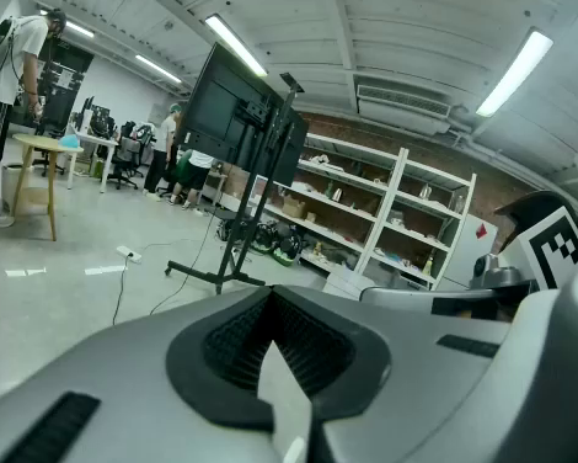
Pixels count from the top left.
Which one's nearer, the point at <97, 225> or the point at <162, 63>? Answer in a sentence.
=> From the camera's viewpoint, the closer of the point at <97, 225> and the point at <162, 63> is the point at <97, 225>.
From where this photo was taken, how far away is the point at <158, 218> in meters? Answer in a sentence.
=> The photo places the point at <158, 218> at a depth of 2.14 m.
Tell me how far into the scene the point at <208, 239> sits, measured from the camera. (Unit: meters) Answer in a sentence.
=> As far as I can tell, the point at <208, 239> is 2.30 m from the camera.
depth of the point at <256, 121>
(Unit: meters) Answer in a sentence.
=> The point at <256, 121> lies at roughly 1.11 m from the camera.
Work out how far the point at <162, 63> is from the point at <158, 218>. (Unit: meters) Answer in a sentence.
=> The point at <158, 218> lies at a distance from the point at <162, 63> of about 3.76 m.
